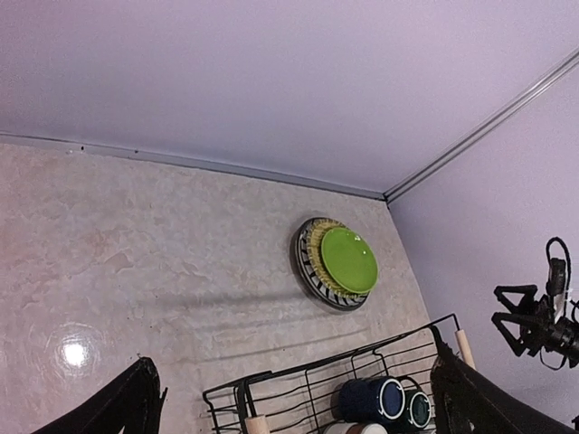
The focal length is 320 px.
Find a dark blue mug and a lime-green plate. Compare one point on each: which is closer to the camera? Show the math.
Dark blue mug: pixel (366, 400), depth ≈ 44.2 cm
Lime-green plate: pixel (348, 258), depth ≈ 65.0 cm
Depths: 44.2 < 65.0
Closer to the camera: dark blue mug
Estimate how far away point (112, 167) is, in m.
0.475
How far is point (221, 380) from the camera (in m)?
0.417
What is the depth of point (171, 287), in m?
0.445
